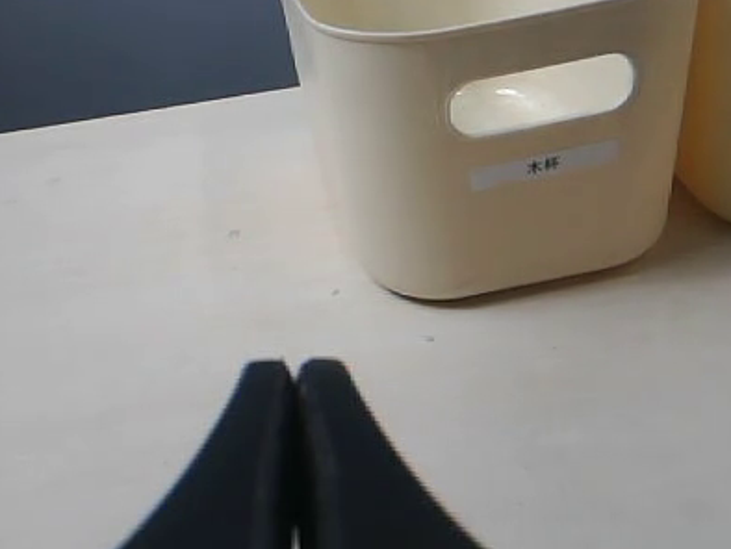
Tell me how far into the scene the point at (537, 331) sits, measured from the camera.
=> 45cm
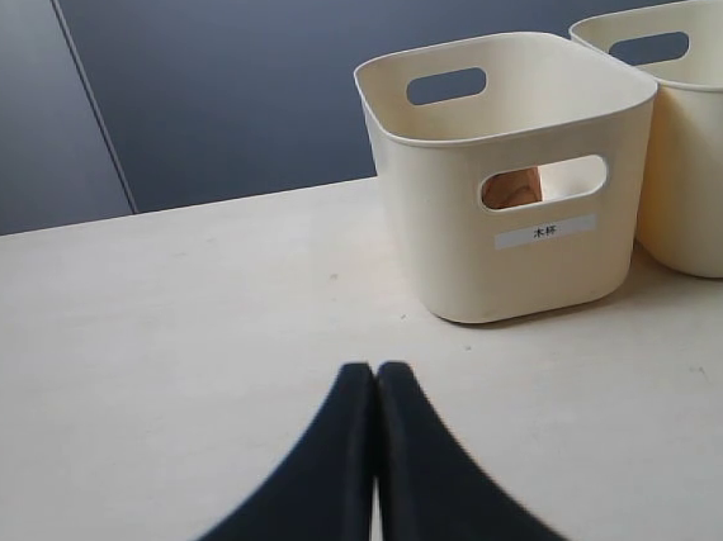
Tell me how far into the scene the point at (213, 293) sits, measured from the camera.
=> 56cm
